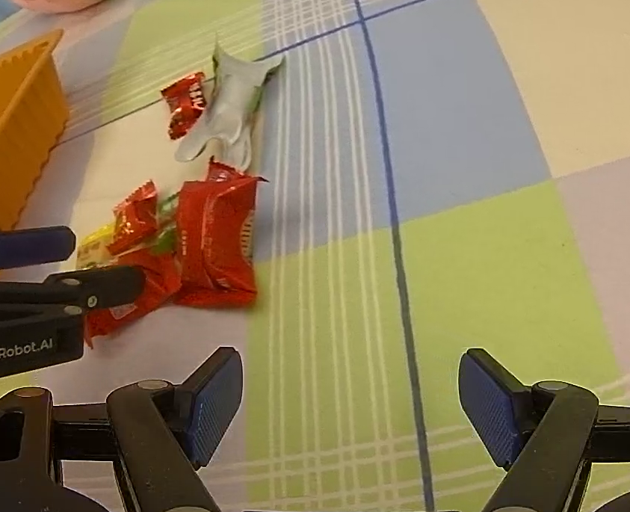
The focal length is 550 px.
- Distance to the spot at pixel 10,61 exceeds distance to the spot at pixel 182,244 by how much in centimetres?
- approximately 15.9 cm
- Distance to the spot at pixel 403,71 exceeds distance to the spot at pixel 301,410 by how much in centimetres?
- approximately 8.7 cm
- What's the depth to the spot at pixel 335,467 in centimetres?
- approximately 20.4 cm
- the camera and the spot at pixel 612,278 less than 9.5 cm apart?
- nope
